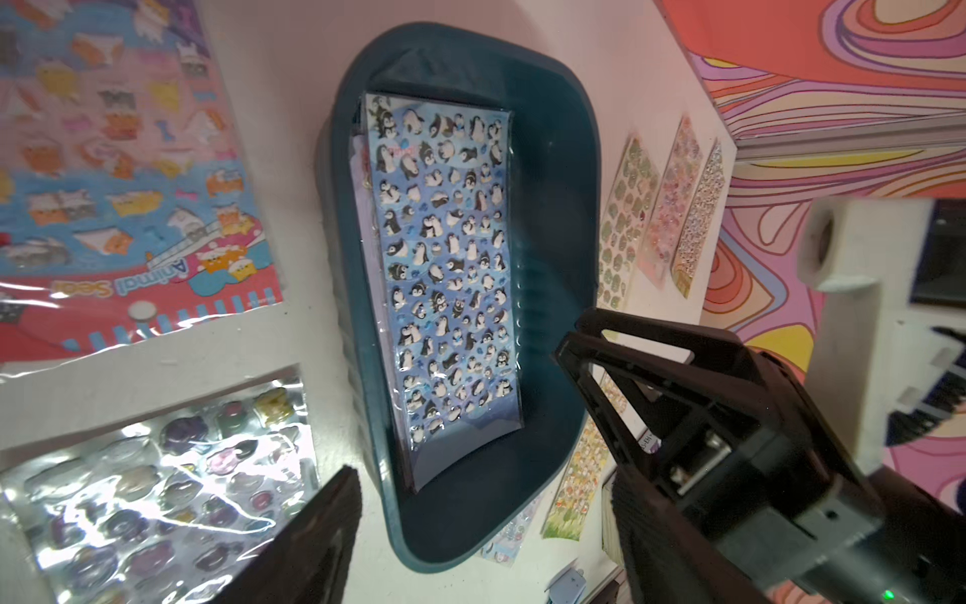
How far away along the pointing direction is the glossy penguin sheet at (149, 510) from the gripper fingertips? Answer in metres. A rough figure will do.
0.03
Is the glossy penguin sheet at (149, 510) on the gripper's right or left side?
left
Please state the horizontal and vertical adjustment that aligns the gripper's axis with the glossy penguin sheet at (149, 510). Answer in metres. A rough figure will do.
left 0.14, down 0.05
